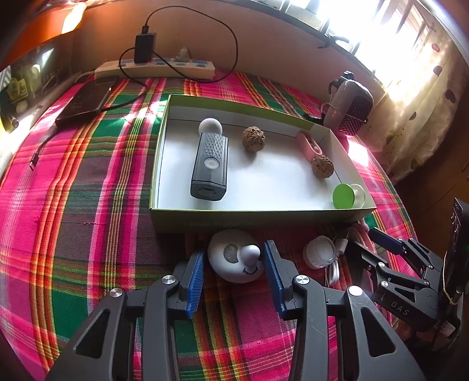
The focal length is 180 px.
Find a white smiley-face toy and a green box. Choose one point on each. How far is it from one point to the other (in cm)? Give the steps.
White smiley-face toy: at (232, 264), depth ≈ 10.9 cm
Green box: at (258, 218), depth ≈ 12.3 cm
Offset in the image plane ≈ 3.3 cm
Depth offset = 12.3 − 10.9 = 1.4 cm
Straight-line distance = √(offset in the image plane² + depth offset²) = √(3.3² + 1.4²) = 3.6 cm
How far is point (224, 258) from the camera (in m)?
0.11
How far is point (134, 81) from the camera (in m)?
0.24
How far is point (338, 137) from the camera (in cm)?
34.1
